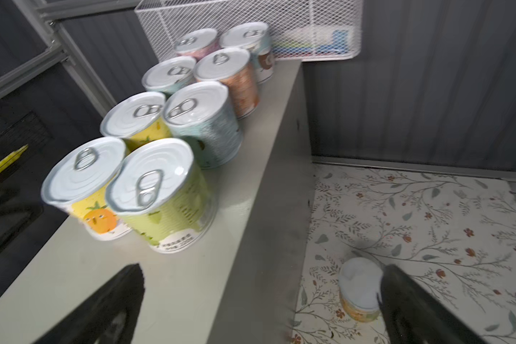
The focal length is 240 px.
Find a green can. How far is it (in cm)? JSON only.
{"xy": [161, 199], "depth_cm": 18.0}
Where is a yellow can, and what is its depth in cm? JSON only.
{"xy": [86, 192], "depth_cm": 20.6}
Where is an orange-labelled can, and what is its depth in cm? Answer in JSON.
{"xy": [359, 289], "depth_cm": 39.5}
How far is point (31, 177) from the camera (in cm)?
67.8
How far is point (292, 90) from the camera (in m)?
0.350
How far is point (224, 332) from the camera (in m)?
0.189
